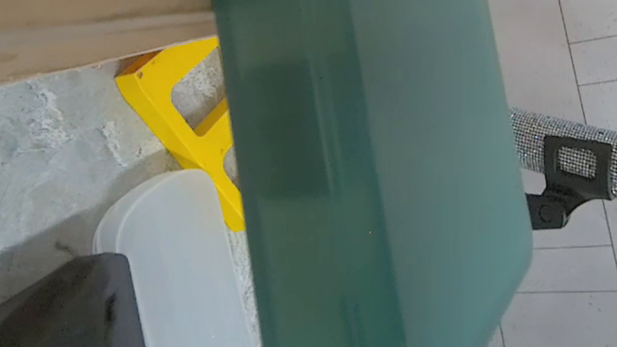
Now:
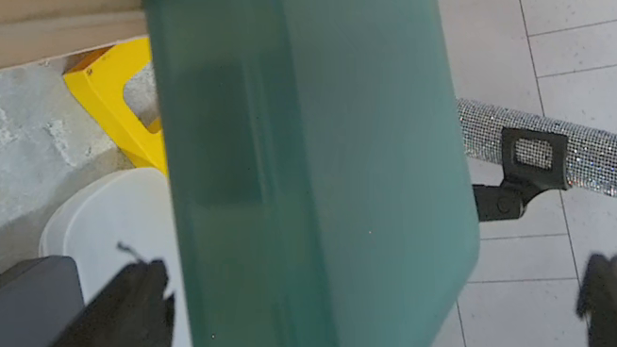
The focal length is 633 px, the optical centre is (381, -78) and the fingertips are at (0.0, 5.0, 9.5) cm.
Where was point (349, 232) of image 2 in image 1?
[410, 228]
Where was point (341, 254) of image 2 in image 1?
[403, 249]
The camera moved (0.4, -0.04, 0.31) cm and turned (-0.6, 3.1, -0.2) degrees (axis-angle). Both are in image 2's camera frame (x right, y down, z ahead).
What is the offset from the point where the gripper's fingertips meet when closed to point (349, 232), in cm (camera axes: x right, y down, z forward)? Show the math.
Match in image 1: (410, 228)
Lens distortion: small
Without the rotation = (410, 228) rotated by (0.6, -3.1, 0.2) degrees = (375, 220)
Disparity in x = 375 − 349 = 26 px
Pixels from centre = 375 − 381 = -6 px
Depth = (focal length × move right − pixels from centre × move ahead) ÷ disparity = (633 × 0.4 − (-6) × 0.31) ÷ 26 = (253.2 − (-1.86)) ÷ 26 = 255.06 ÷ 26 = 9.8 cm
Right of the camera ≈ -0.5 cm
Down from the camera ≈ 4.5 cm
Offset = (right, down, depth) − fingertips = (-0.5, 4.5, 9.8) − (0.0, 5.0, 9.5) = (-0.5, -0.5, 0.3) cm
Between the fingers? maybe
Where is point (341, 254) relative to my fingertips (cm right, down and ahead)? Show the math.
Match in image 1: (403, 249)
Lens distortion: small
Without the rotation = (403, 249) rotated by (0.6, -3.1, 0.2) degrees = (368, 241)
Disparity in x = 368 − 341 = 27 px
Pixels from centre = 368 − 381 = -13 px
Depth = (focal length × move right − pixels from centre × move ahead) ÷ disparity = (633 × 0.4 − (-13) × 0.31) ÷ 27 = (253.2 − (-4.03)) ÷ 27 = 257.23 ÷ 27 = 9.5 cm
Right of the camera ≈ -0.6 cm
Down from the camera ≈ 4.7 cm
Offset = (right, down, depth) − fingertips = (-0.6, 4.7, 9.5) − (0.0, 5.0, 9.5) = (-0.6, -0.3, 0.0) cm
Between the fingers? yes
